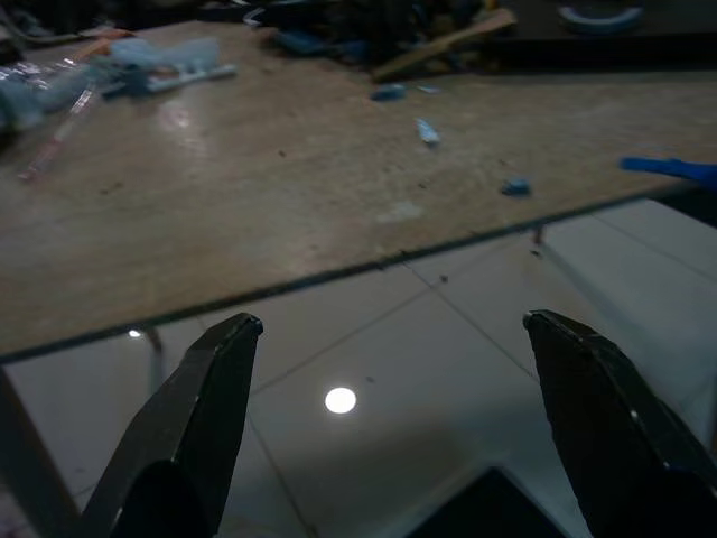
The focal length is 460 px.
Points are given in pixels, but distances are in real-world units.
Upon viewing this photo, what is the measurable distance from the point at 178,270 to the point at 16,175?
24.3 centimetres

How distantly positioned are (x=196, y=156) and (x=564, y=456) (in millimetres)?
369

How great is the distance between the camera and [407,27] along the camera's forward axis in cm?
47.0

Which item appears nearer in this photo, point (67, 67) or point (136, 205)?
point (136, 205)

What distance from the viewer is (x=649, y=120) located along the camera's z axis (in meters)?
0.344

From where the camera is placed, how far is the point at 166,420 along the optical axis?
0.070 metres

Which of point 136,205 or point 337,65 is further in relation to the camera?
point 337,65

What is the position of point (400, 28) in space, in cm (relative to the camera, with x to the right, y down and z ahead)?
(3.7, -24.4, 46.8)

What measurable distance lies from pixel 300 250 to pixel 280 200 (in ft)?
0.200

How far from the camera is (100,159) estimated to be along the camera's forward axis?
400 mm

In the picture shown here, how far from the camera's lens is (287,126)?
1.343ft

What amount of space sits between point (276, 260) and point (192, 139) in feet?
0.683

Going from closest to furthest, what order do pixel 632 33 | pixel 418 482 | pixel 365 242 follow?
pixel 365 242
pixel 632 33
pixel 418 482

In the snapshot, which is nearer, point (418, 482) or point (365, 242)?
point (365, 242)

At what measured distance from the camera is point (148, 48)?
1.857ft

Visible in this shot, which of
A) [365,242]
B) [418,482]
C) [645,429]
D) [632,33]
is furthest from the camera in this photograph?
[418,482]

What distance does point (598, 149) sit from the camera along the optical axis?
32.1 centimetres

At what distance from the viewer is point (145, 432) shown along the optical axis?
0.068 metres

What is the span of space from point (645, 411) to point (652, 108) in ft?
1.220

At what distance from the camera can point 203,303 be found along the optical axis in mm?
248

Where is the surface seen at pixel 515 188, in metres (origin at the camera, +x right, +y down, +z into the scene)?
(0.096, -0.050, 0.291)

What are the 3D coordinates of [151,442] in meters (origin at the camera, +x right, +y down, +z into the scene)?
(-0.031, 0.026, 0.066)

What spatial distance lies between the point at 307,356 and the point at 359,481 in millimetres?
261
